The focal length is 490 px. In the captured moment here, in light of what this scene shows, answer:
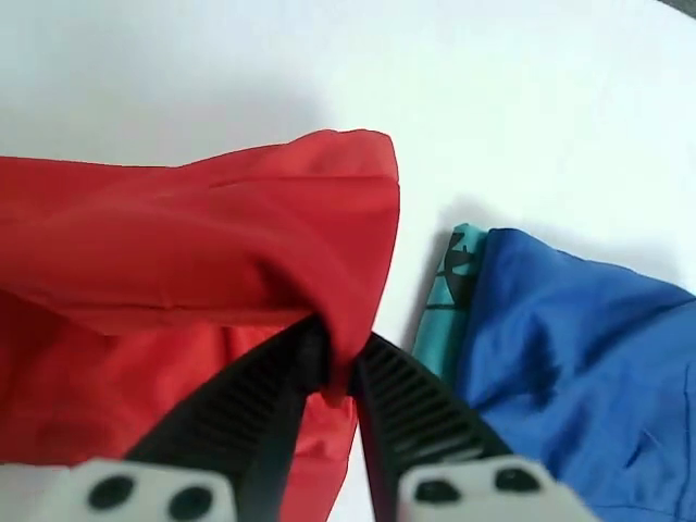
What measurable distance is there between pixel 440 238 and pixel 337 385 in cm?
16.8

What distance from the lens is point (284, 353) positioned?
4.59 inches

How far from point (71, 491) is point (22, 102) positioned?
263mm

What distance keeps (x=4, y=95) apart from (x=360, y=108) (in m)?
0.191

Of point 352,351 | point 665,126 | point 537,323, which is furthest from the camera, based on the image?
point 665,126

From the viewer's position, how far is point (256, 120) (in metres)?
0.276

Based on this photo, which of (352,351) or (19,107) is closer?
(352,351)

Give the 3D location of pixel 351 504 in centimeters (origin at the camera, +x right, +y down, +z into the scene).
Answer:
(-0.4, 13.5, 27.5)

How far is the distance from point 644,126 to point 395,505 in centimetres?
30.9

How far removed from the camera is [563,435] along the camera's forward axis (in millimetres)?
240

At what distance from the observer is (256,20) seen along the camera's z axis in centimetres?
27.7

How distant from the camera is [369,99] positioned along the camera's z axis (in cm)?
28.4

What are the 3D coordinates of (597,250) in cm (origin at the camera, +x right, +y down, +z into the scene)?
(14.4, -0.6, 29.7)

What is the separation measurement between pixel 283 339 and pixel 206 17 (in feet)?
0.743

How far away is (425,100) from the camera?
288 mm

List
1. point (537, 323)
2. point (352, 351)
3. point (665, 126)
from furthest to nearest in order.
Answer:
point (665, 126) → point (537, 323) → point (352, 351)

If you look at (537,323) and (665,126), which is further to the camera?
(665,126)

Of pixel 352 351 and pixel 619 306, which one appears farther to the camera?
pixel 619 306

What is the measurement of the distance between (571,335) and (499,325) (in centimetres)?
3.6

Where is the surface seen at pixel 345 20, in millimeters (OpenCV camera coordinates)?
(-8, -139, 283)

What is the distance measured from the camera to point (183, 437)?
0.284 feet

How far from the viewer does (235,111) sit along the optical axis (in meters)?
0.275

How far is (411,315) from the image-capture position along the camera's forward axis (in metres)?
0.282
